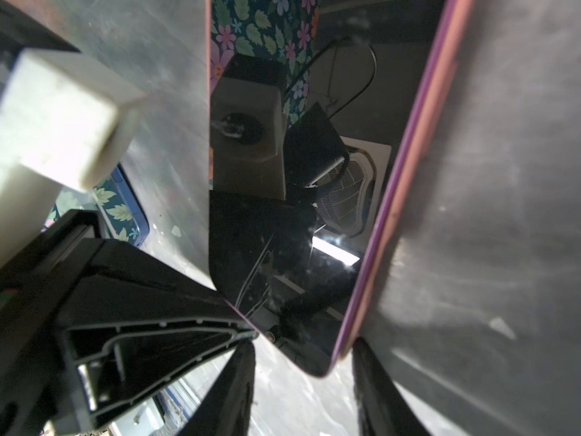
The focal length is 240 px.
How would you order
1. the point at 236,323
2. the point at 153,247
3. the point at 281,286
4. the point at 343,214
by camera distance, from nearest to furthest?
the point at 343,214 < the point at 281,286 < the point at 236,323 < the point at 153,247

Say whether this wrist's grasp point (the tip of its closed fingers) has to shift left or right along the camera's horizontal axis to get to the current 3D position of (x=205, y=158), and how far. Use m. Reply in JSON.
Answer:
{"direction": "left", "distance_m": 0.045}

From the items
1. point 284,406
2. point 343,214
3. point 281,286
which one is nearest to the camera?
point 343,214

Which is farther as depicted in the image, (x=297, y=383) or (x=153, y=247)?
(x=153, y=247)

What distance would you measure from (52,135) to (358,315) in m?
0.10

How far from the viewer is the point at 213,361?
204 millimetres

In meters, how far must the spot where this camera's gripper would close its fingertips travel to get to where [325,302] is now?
0.03

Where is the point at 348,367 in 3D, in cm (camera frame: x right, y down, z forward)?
(2.5, 6.0, 10.5)

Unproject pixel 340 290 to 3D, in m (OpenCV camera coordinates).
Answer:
(0.017, 0.022, 0.081)

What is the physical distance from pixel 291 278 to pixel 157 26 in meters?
0.13

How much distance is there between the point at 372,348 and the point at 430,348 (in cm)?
2.2

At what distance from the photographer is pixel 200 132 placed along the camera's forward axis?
11.9 centimetres

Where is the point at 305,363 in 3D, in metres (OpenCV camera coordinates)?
(0.006, 0.055, 0.099)

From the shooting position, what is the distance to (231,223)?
10.6 centimetres

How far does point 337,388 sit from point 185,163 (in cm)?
13.2

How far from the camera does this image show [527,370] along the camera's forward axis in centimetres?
6.3

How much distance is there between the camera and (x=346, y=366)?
0.347ft

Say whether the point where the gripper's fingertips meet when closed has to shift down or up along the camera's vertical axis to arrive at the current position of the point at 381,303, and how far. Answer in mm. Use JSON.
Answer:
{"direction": "up", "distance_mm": 21}

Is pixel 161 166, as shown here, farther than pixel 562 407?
Yes

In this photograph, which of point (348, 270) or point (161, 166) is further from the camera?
point (161, 166)

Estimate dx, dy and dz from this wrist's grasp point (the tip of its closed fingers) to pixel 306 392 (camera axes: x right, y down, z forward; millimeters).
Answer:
(6, 38, 36)

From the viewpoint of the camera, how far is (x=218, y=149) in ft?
0.33

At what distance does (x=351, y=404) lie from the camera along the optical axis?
11.2 centimetres

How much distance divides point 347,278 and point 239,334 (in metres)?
0.08

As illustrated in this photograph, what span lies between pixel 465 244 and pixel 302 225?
47 millimetres

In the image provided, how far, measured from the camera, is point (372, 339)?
0.09m

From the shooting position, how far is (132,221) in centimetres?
19.9
